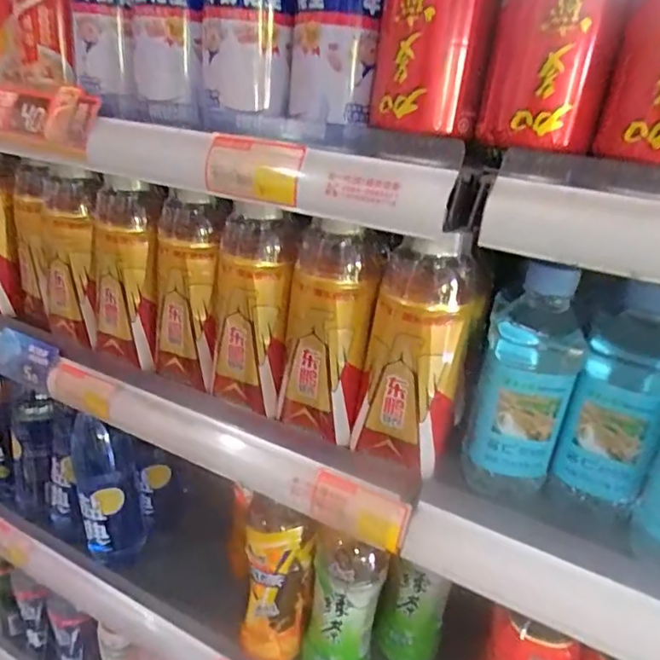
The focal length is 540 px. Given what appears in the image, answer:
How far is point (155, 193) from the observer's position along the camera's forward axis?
0.459 metres

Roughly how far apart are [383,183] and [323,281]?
8.9 centimetres

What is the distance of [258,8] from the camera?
1.138ft

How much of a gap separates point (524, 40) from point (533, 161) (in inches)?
2.47

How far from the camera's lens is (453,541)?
37.0 cm

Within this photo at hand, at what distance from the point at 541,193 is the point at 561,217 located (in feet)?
0.054

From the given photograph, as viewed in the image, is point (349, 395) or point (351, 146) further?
point (349, 395)

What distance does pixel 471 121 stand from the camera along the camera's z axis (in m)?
0.319

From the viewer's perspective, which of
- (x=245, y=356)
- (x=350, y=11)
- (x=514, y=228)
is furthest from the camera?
(x=245, y=356)

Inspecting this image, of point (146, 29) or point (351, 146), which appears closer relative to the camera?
point (351, 146)

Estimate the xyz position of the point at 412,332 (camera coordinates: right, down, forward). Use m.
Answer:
(0.053, 0.002, 0.351)

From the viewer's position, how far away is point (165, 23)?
37.5 centimetres

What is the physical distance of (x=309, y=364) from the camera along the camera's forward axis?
401 millimetres

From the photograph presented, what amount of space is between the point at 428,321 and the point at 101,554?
1.687ft

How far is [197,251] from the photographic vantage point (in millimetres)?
431

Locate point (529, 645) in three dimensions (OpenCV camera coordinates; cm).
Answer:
(15.0, 23.9, 41.0)

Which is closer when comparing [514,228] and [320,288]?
[514,228]

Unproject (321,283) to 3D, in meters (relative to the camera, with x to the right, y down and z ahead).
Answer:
(-0.006, -0.032, 0.374)

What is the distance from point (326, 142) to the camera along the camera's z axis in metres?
0.347

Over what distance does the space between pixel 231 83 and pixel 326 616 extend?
0.447 m

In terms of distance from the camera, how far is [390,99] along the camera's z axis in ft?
1.042

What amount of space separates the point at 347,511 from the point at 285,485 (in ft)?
0.174

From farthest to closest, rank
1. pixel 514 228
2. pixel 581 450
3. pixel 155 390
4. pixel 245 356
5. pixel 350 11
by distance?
pixel 155 390 → pixel 245 356 → pixel 581 450 → pixel 350 11 → pixel 514 228
